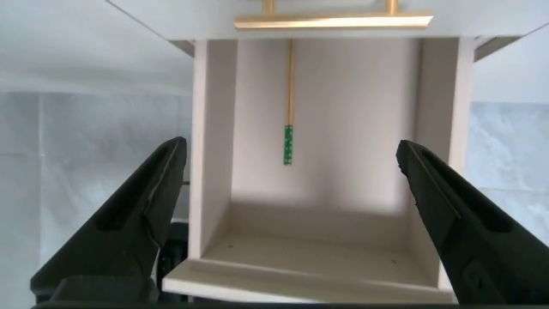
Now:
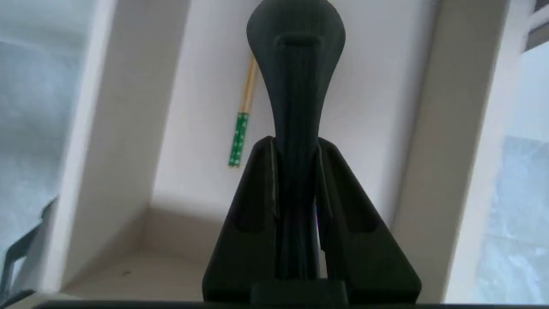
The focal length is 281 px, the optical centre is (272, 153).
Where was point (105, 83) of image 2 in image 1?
[207, 126]
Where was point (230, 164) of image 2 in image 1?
[285, 163]
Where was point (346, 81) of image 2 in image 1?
[362, 90]
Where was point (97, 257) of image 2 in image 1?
[210, 238]
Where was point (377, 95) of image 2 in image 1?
[387, 97]
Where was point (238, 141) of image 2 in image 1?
[288, 145]
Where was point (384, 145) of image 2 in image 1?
[397, 133]
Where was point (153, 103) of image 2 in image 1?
[227, 129]
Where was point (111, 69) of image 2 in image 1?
[208, 117]
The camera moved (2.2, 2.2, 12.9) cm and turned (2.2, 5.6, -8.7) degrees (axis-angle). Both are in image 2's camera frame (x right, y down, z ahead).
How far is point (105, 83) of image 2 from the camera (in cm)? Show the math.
Match in image 1: (207, 126)
Lens distortion: small
Corrected for the turn = (207, 126) rotated by (-2.2, -5.6, 8.7) degrees = (182, 124)
Shift in x = 182 - 105 = 77 px
Pixels from centre = 182 - 272 = -90 px
Depth = (focal length · move right - pixels from centre · move ahead) / shift = (281 · 2.2 - (-90) · 12.9) / 77 = (618.2 - (-1161)) / 77 = 1779.2 / 77 = 23.1 cm
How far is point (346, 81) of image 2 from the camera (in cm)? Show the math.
Match in image 1: (362, 90)
Lens distortion: small
Corrected for the turn = (362, 90) rotated by (-2.2, -5.6, 8.7) degrees = (339, 115)
Shift in y = 115 - 81 = 34 px
Pixels from centre = 115 - 153 = -38 px
Depth = (focal length · move down - pixels from centre · move ahead) / shift = (281 · 2.2 - (-38) · 12.9) / 34 = (618.2 - (-490.2)) / 34 = 1108.4 / 34 = 32.6 cm
